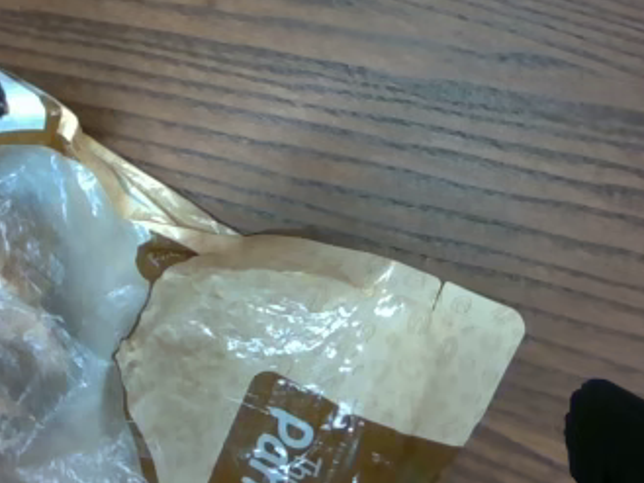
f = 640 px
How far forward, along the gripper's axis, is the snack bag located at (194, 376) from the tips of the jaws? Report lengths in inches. Roughly 2.9 in
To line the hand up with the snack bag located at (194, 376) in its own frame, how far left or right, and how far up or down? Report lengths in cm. Left by 2.1 cm, then down by 6.0 cm
